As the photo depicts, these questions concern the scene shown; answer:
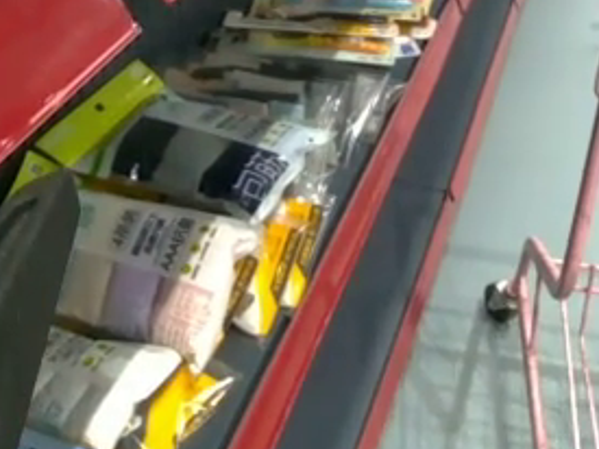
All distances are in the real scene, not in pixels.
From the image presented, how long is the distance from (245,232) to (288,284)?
6.8 centimetres

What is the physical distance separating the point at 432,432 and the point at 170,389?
63.4 centimetres

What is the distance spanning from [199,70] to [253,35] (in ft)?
0.41

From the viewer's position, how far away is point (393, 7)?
38.45 inches

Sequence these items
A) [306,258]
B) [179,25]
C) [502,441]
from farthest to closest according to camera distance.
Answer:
[502,441] → [179,25] → [306,258]

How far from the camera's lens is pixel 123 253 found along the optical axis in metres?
0.59

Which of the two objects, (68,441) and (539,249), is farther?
(539,249)

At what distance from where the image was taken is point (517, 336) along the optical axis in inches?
47.41

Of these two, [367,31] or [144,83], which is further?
[367,31]

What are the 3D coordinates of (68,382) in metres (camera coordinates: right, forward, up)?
(-0.169, 0.529, -0.116)

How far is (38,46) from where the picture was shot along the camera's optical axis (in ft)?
0.67

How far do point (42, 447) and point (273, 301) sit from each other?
21.3cm

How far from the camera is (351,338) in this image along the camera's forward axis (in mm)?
1044

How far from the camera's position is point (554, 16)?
1908 mm

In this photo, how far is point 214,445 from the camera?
0.54m

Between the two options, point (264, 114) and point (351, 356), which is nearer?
point (264, 114)

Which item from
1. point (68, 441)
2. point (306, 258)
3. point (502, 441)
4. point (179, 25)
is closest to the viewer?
point (68, 441)

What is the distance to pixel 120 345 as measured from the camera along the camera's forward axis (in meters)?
0.56

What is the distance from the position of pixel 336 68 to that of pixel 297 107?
10.3cm

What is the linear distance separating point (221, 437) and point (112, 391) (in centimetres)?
8.9

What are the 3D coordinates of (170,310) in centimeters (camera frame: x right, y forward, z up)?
(-10.0, 56.3, -6.8)

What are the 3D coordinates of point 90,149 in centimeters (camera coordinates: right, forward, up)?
(-19.1, 66.3, 6.9)

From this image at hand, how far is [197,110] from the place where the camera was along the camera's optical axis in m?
0.68
